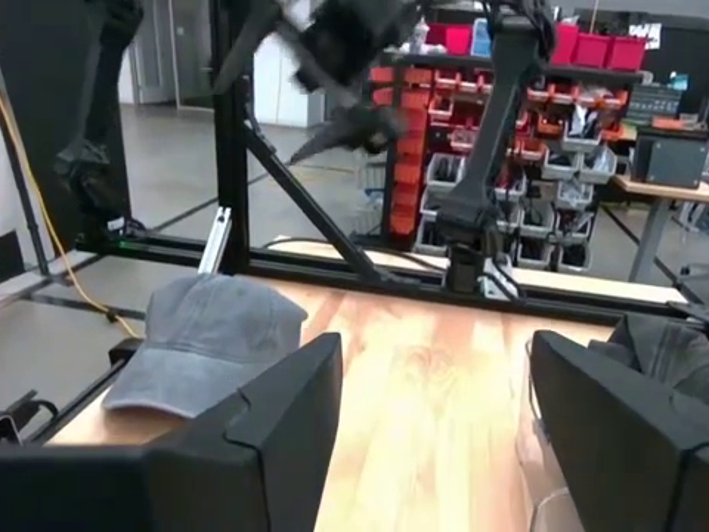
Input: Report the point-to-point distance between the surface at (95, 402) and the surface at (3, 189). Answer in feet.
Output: around 7.5 feet
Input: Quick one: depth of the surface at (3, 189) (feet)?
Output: around 7.4 feet
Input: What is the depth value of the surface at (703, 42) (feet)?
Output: around 10.7 feet
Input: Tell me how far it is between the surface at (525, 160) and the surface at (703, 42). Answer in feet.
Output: around 7.9 feet
